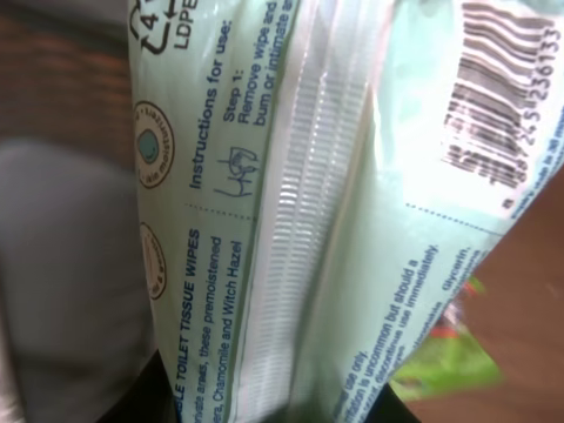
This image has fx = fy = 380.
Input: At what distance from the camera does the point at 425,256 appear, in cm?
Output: Approximately 6.5 centimetres.
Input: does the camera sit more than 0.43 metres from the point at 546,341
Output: Yes.
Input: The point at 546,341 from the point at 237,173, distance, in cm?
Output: Approximately 68.4 centimetres.
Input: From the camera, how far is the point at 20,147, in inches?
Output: Approximately 15.8 inches.
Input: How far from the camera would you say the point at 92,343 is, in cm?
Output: Approximately 39.3 centimetres.
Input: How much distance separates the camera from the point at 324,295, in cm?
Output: Approximately 6.9 centimetres.
